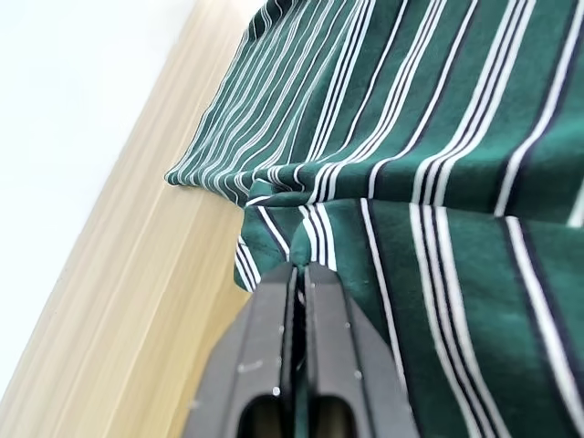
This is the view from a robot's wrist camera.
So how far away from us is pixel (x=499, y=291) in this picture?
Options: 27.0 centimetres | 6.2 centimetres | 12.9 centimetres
6.2 centimetres

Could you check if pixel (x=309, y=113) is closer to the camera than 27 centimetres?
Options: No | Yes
Yes

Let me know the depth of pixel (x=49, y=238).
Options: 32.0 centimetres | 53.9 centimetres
53.9 centimetres

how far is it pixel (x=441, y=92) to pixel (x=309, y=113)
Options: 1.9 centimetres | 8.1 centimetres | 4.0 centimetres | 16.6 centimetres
8.1 centimetres

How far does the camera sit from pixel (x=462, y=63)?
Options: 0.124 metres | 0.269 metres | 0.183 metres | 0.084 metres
0.084 metres

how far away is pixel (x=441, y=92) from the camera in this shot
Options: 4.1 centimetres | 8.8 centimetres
8.8 centimetres

